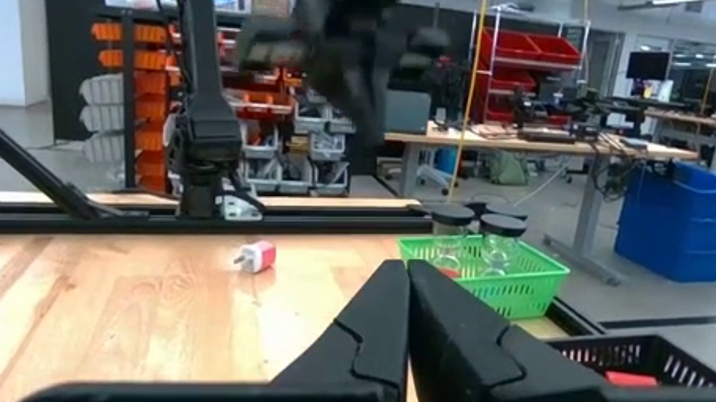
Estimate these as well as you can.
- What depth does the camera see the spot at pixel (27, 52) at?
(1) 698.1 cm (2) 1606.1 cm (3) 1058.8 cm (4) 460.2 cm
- (4)
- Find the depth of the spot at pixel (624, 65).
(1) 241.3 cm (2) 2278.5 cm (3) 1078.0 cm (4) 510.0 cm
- (4)
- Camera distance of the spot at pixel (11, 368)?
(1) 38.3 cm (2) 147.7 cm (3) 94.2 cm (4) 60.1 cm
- (1)
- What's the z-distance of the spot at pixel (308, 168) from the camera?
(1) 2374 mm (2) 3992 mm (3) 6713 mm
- (1)
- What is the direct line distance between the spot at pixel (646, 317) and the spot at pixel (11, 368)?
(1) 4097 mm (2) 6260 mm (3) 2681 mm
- (3)
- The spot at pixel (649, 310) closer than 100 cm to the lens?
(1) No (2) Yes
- (1)
